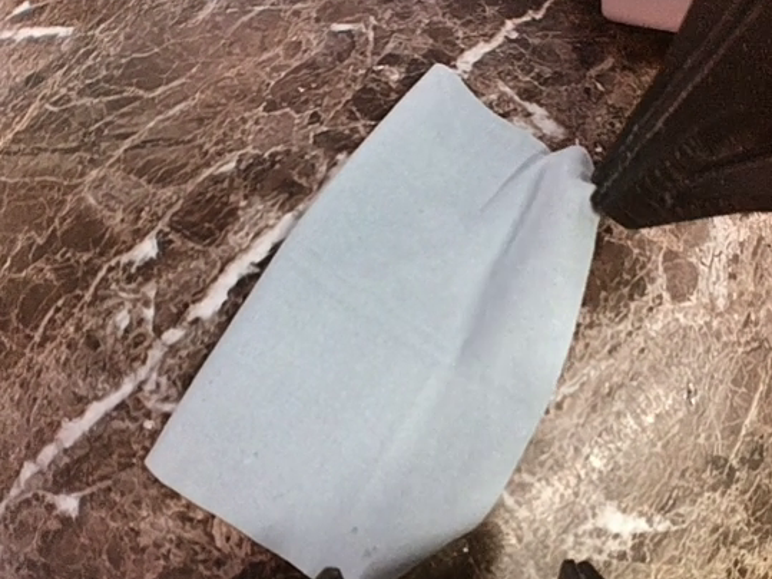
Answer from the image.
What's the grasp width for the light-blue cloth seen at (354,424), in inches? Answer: 3.1 in
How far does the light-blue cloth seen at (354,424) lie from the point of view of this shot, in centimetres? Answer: 11.7 cm
